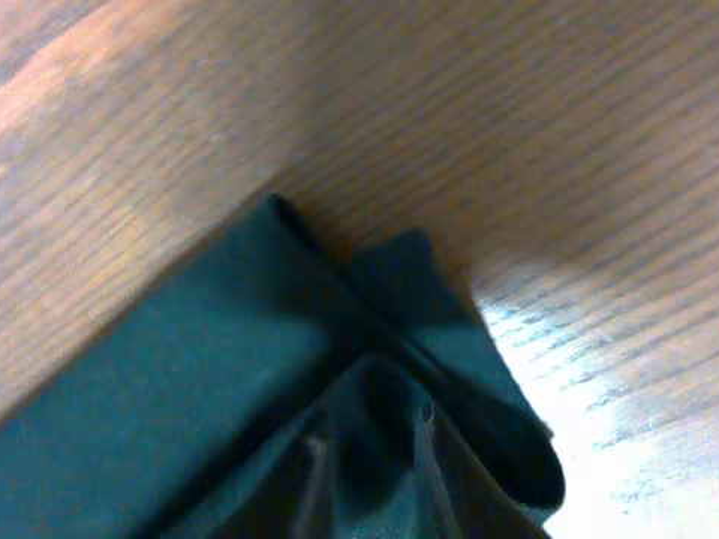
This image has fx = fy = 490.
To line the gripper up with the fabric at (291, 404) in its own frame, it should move 0.024m to the left and 0.027m down.
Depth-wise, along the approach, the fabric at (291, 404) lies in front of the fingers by 0.044m.
